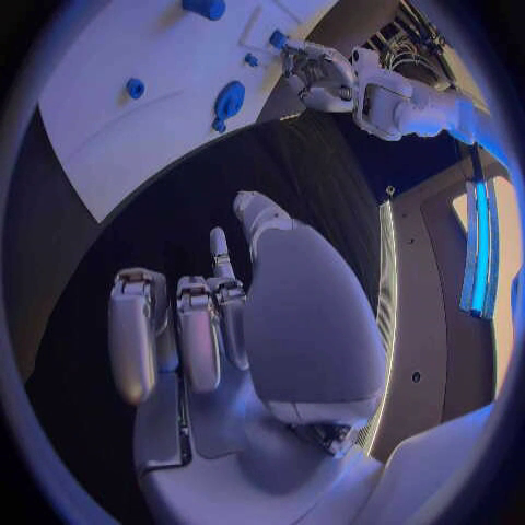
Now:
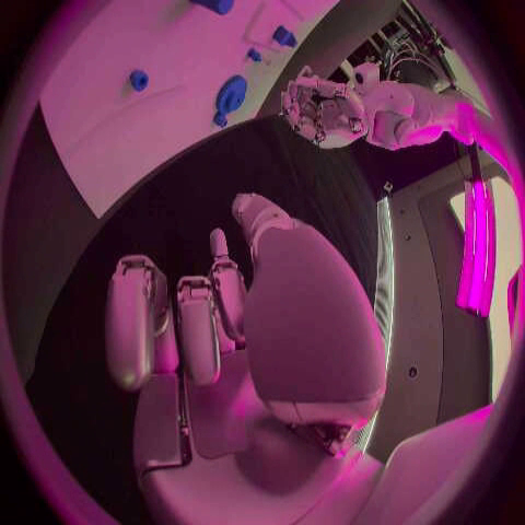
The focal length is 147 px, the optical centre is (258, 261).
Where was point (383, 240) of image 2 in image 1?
[385, 242]
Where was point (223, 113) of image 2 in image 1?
[222, 118]
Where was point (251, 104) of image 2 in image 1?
[249, 109]
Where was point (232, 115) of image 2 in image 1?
[231, 120]
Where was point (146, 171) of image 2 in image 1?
[145, 177]
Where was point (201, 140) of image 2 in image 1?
[201, 146]
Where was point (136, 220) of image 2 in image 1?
[136, 225]
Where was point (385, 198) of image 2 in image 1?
[387, 201]
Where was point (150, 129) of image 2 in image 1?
[149, 136]
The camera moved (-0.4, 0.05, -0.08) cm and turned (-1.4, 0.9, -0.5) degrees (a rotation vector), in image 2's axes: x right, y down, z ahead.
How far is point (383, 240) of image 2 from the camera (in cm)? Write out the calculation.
In image 1: (385, 242)
Lens distortion: too large to triangulate
Estimated depth ≈ 177.5 cm
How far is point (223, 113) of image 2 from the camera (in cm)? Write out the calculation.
In image 1: (222, 118)
Lens distortion: too large to triangulate
Estimated depth ≈ 18.5 cm
